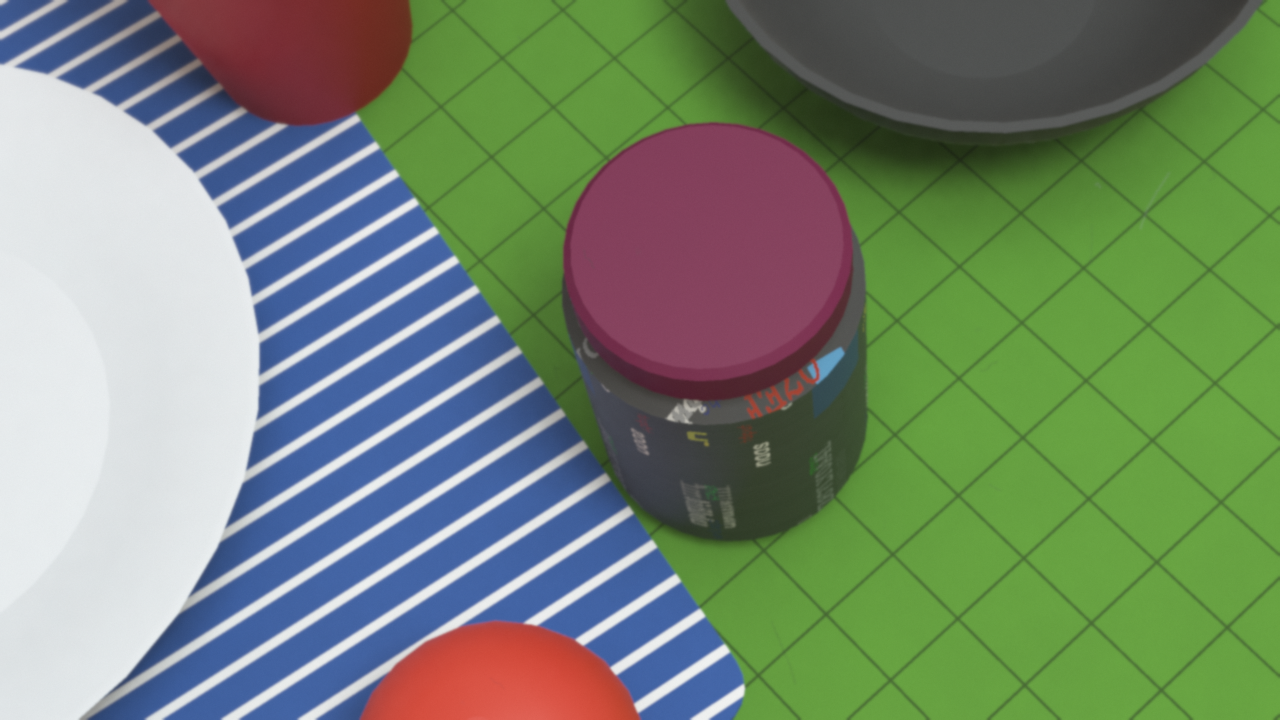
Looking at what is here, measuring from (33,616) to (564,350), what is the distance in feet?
0.514

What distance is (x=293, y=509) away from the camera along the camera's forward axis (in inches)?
21.94

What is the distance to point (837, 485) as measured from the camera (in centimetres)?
53.3

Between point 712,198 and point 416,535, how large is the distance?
0.463ft

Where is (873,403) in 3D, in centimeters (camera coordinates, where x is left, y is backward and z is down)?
(-6.2, -55.4, 1.2)

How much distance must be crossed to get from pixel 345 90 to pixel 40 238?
0.097 meters

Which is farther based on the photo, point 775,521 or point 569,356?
point 569,356

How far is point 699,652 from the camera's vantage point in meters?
0.529

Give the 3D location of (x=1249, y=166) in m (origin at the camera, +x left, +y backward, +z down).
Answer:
(-0.167, -0.571, -0.053)

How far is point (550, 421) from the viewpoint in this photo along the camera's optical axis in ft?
1.837

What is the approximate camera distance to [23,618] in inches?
21.47

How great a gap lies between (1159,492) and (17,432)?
12.09 inches

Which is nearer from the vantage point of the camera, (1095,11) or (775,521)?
(775,521)

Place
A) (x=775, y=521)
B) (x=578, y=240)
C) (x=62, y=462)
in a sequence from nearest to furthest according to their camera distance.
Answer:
(x=578, y=240) → (x=775, y=521) → (x=62, y=462)

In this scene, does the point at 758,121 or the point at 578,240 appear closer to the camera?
the point at 578,240

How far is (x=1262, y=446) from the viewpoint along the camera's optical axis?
0.537 m

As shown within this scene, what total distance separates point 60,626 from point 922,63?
0.281 meters

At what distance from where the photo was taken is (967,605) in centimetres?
52.8

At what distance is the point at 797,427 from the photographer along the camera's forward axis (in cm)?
47.9

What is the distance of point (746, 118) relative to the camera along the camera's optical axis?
0.593 metres

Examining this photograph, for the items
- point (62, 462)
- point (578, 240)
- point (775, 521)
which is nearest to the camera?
point (578, 240)

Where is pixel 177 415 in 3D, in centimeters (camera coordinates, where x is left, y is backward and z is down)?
(12.4, -55.8, 1.5)

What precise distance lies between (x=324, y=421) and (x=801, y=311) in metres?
0.170
